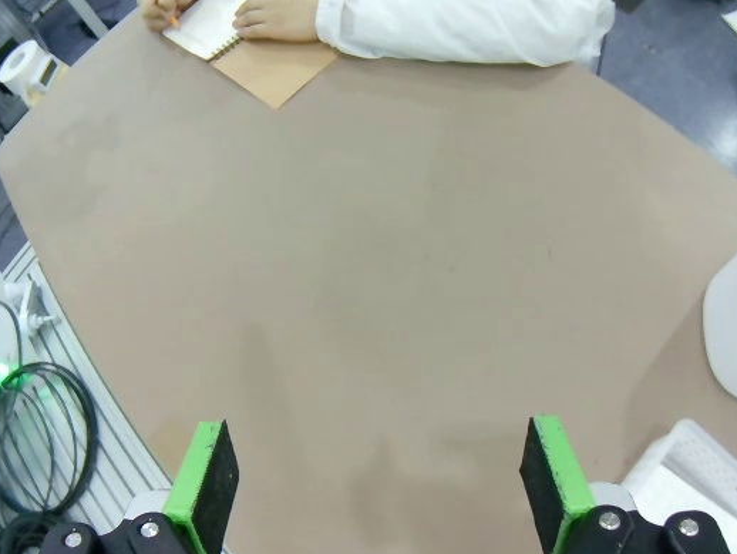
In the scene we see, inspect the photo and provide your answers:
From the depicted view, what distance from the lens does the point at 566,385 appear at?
401 mm

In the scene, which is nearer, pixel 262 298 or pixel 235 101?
pixel 262 298

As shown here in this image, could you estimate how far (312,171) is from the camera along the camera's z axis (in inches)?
20.36

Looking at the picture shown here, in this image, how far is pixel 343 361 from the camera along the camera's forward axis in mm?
444

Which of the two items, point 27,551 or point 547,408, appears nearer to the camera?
point 547,408

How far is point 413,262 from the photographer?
1.521 feet

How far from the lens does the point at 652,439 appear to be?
0.371 m

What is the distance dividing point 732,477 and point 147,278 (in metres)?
0.566

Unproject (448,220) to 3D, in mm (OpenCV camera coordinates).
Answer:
(74, -53, 472)

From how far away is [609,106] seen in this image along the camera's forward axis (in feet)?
1.588

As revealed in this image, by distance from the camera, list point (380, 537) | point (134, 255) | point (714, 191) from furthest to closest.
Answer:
point (134, 255)
point (714, 191)
point (380, 537)

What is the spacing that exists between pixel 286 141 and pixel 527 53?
0.890 feet

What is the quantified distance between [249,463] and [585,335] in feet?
1.020

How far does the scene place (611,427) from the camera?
382mm

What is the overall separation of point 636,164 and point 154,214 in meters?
0.510

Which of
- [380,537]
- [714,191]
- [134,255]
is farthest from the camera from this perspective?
[134,255]

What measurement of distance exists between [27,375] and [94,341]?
285mm

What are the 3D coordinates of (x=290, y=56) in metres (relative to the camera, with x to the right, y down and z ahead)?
(-0.095, -0.265, 0.581)

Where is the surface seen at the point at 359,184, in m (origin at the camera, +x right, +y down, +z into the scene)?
(-0.009, -0.090, 0.502)

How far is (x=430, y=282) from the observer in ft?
1.490

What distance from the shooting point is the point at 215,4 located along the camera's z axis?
64.4 centimetres

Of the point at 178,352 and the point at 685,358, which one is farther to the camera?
the point at 178,352

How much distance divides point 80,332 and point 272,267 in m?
0.237
